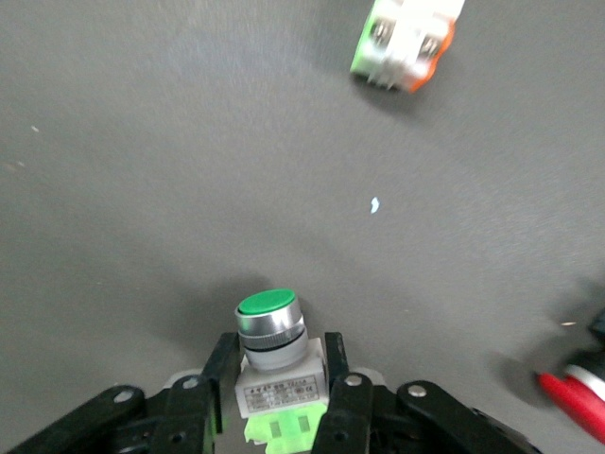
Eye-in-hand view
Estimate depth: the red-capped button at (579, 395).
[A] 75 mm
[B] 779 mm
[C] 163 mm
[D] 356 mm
[C]
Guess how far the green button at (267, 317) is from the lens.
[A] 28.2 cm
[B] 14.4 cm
[B]
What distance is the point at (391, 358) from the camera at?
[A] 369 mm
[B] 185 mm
[B]
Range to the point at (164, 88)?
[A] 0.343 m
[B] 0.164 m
[B]
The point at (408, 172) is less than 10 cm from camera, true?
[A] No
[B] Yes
[A]
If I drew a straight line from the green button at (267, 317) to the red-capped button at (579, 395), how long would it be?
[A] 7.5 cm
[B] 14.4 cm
[B]
